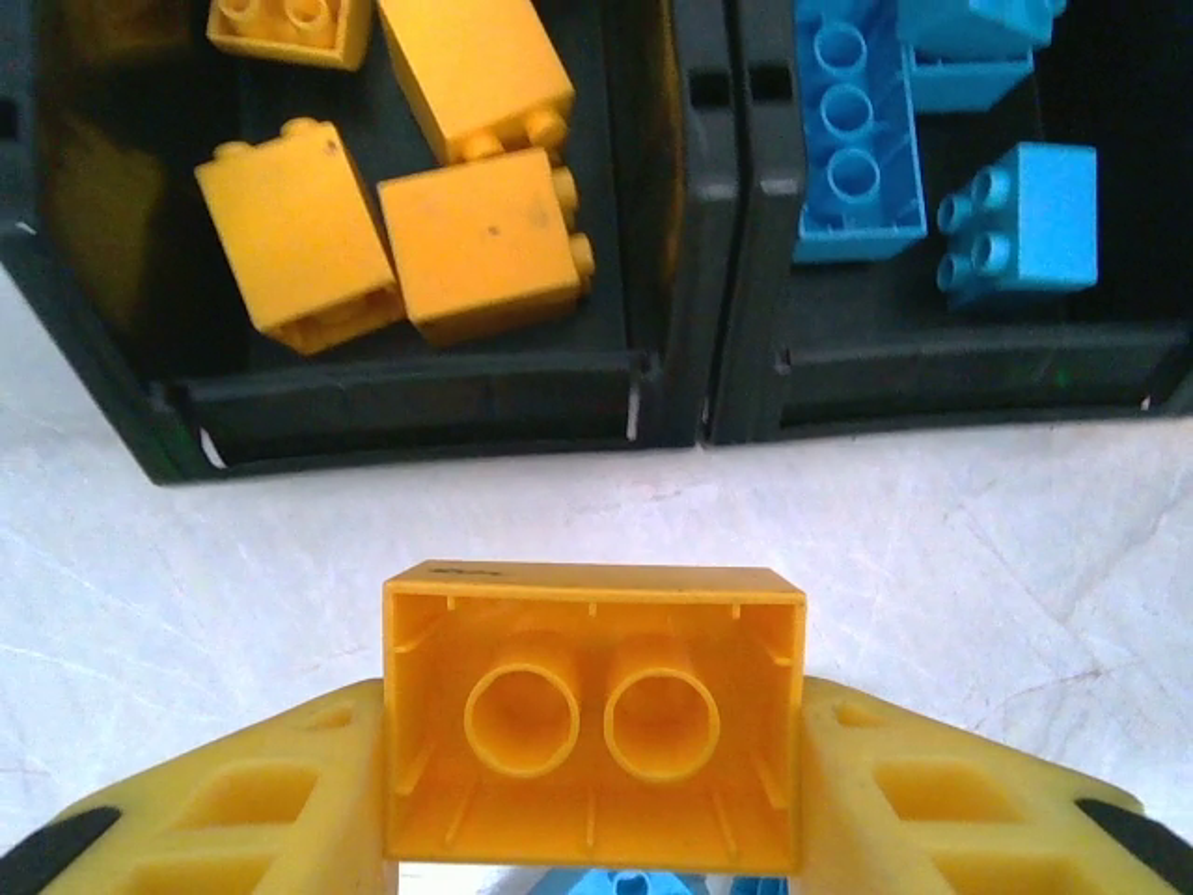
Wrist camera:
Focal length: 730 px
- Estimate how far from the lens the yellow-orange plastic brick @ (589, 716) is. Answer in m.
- 0.084 m.
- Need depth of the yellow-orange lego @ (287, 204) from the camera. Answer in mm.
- 159 mm.
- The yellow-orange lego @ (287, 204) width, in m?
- 0.032 m.
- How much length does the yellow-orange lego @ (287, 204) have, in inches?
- 1.9 in.
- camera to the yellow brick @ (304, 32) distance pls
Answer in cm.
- 17.2 cm.
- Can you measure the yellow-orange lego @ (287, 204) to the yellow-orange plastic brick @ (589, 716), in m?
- 0.131 m.
